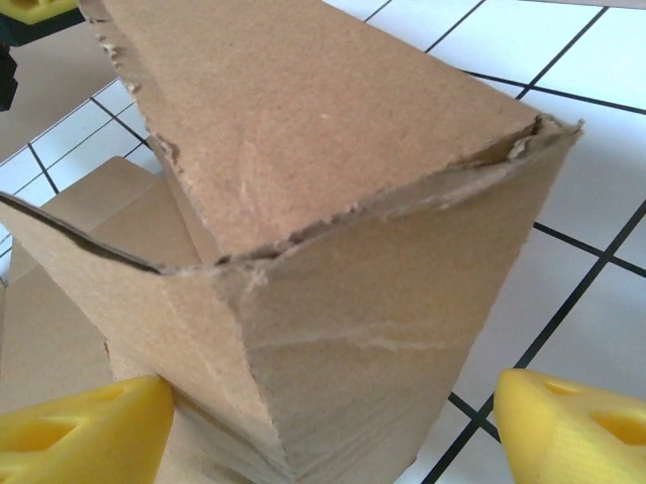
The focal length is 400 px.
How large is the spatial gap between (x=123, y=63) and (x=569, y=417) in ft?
0.342

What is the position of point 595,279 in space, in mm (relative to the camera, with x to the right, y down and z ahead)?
(128, 16, 185)

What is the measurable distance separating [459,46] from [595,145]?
0.151 m

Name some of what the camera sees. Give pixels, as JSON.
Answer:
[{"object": "flat brown corrugated-cardboard paper box", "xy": [333, 191]}]

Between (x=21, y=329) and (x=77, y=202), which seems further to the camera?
(x=77, y=202)

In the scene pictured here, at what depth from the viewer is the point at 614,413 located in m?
0.069

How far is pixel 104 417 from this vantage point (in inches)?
2.76

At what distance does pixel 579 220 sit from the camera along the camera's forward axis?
205 millimetres

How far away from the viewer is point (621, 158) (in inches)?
8.53

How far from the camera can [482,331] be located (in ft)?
0.620

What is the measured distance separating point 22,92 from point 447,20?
544 mm

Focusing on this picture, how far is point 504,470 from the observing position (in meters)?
0.156

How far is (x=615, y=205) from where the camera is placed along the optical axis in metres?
0.203

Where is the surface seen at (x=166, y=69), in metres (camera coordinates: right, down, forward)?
(-0.030, -0.034, 0.075)

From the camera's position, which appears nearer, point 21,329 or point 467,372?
point 467,372

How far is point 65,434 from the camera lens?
7.1 cm

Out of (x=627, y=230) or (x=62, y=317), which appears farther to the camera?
(x=62, y=317)

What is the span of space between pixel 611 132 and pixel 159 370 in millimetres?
264
